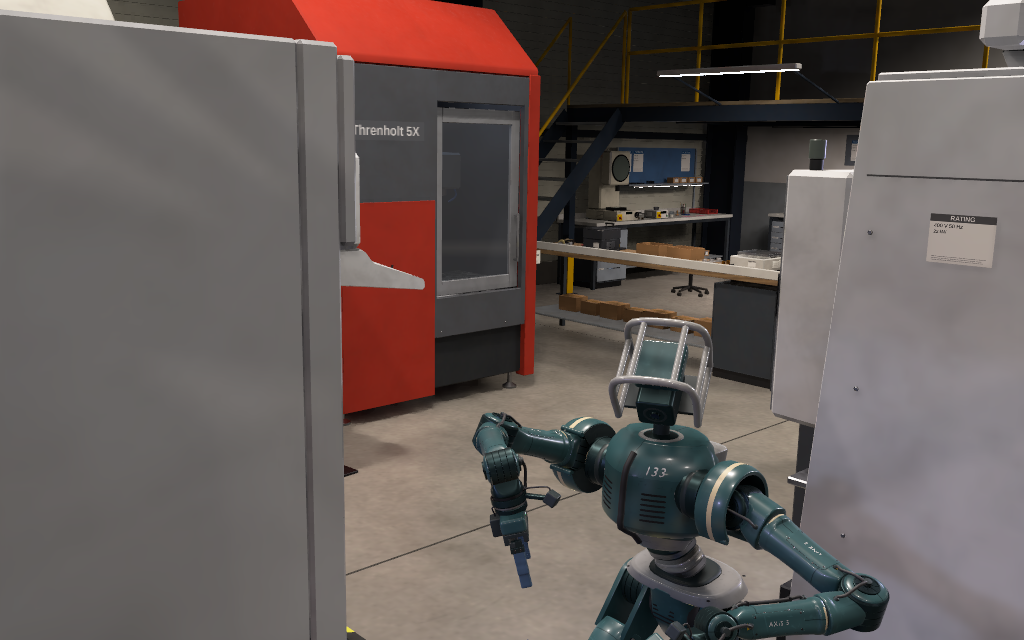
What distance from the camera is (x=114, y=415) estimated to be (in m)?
0.731

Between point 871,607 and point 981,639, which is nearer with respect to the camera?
point 871,607

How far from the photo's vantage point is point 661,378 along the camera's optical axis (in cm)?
194.2

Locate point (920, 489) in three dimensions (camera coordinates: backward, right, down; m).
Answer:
(-2.001, 0.879, 0.365)

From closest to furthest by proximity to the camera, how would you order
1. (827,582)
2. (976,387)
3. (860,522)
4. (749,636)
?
1. (749,636)
2. (827,582)
3. (976,387)
4. (860,522)

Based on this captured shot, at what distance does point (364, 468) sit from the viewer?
5301 millimetres

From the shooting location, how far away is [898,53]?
13058 millimetres

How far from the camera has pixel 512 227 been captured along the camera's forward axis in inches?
269.05

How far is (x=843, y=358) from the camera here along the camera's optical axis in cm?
209.7

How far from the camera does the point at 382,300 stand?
607.1 cm

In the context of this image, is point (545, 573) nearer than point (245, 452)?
No

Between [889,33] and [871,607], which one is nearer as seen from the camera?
[871,607]

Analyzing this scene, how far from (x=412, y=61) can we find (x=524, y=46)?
5.922 metres

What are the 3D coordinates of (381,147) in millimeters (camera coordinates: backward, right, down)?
(-5897, -827, -1094)

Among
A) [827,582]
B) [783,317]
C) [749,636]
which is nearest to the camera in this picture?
[749,636]

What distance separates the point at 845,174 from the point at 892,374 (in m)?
0.582

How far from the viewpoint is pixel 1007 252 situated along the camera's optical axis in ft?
5.967

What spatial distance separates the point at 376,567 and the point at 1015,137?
3119 millimetres

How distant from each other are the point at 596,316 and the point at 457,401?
2.490 metres

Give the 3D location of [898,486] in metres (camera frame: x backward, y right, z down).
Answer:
(-2.037, 0.846, 0.365)

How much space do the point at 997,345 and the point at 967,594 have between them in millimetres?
535

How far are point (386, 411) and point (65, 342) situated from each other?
5.786m

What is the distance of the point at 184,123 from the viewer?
2.410 ft
